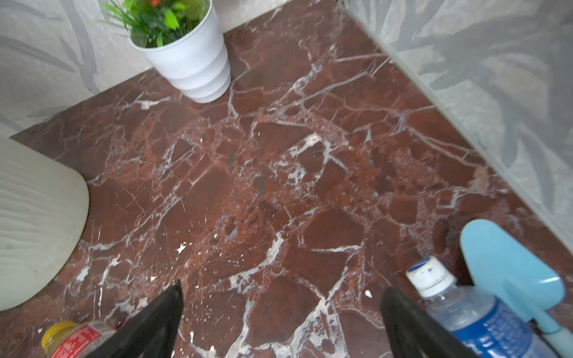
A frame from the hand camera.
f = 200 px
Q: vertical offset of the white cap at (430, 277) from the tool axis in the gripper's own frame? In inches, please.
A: 2.5 in down
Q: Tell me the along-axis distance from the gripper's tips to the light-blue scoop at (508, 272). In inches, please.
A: 2.9 in
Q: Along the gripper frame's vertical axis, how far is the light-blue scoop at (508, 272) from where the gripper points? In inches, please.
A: 3.0 in down
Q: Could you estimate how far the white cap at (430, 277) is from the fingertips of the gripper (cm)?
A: 16.0 cm
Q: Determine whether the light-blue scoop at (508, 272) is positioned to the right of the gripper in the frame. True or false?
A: true
